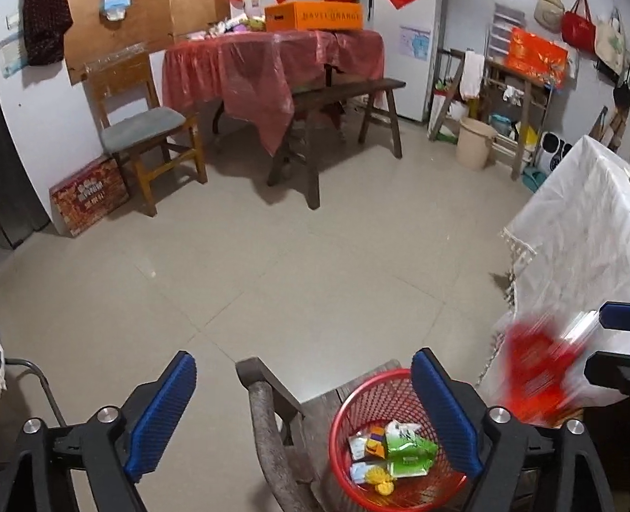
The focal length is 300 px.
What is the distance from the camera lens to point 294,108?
1.031 metres

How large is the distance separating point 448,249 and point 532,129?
4.768ft

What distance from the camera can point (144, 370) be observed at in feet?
2.526

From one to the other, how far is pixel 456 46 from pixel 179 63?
2.094 metres

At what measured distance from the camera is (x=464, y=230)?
1.297 m

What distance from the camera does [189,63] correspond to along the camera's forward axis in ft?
3.805

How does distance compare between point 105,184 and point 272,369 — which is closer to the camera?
point 272,369

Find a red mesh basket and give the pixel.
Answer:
(354, 488)

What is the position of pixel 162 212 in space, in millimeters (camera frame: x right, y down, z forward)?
(-752, -225, 1338)

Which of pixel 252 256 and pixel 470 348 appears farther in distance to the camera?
pixel 252 256

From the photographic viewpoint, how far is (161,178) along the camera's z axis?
1582 mm

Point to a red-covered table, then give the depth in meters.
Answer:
[269,54], 0.922 meters

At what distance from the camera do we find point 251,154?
174.6 centimetres

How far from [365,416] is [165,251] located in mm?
1036

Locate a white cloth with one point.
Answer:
[594,253]

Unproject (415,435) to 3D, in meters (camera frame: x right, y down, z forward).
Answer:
(0.167, 0.289, 0.403)

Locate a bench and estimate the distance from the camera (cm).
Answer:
(336, 93), 121.9 cm

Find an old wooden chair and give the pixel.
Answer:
(284, 427)

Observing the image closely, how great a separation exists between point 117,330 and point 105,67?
130.1 centimetres

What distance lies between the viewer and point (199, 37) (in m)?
1.200

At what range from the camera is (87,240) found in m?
1.195
